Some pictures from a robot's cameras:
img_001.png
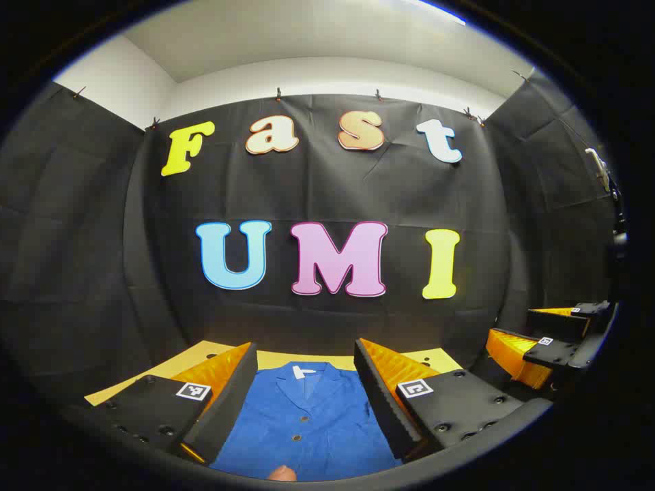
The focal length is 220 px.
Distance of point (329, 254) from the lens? 82.5 centimetres
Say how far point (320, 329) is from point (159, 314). 87.4 centimetres
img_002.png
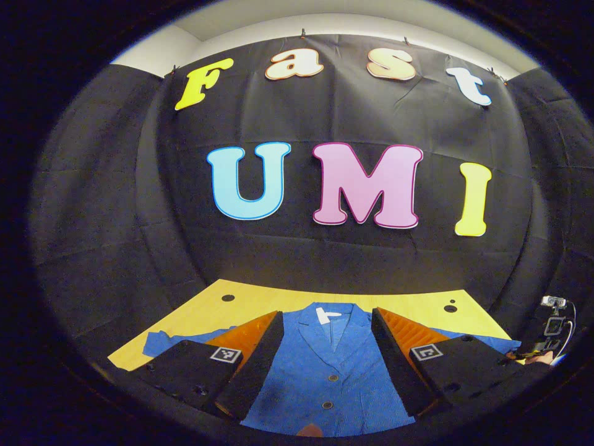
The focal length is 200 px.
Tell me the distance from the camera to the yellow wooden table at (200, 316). 59.1 centimetres
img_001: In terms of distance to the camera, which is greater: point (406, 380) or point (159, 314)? point (159, 314)
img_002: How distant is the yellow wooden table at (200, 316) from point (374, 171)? 84.0 centimetres
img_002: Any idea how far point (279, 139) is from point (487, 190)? 81.2 centimetres
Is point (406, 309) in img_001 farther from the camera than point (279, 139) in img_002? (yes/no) yes
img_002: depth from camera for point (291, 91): 60.6 centimetres
